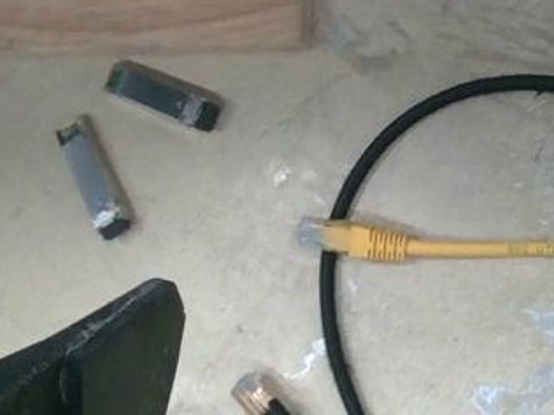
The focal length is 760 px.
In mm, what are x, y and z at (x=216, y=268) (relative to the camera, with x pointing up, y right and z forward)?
(-27, -25, 335)

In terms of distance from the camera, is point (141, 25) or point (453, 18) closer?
point (453, 18)

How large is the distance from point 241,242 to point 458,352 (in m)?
0.103

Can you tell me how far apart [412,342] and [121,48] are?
0.599ft

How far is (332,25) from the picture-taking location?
325mm

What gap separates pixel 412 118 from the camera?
0.999 ft

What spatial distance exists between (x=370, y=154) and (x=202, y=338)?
0.353 ft

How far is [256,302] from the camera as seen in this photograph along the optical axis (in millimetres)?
327

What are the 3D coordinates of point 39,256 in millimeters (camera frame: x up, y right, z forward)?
(-23, -108, 370)

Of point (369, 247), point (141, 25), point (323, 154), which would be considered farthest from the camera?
point (141, 25)

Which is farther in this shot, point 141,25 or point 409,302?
point 141,25

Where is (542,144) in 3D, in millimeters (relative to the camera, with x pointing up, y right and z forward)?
(25, 104, 287)

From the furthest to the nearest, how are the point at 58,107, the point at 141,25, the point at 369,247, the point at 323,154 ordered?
the point at 58,107 > the point at 141,25 > the point at 323,154 > the point at 369,247

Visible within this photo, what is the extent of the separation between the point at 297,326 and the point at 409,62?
0.119 meters

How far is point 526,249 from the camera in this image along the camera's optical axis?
282mm

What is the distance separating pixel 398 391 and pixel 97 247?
0.152 metres

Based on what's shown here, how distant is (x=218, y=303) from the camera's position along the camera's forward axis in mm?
334

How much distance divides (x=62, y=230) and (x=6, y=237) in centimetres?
3.1

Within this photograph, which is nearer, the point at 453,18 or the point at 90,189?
the point at 453,18

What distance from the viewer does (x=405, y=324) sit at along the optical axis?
0.302 metres

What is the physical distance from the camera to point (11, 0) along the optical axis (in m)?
0.375

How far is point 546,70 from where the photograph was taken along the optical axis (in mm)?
289

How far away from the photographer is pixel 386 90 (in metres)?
0.313
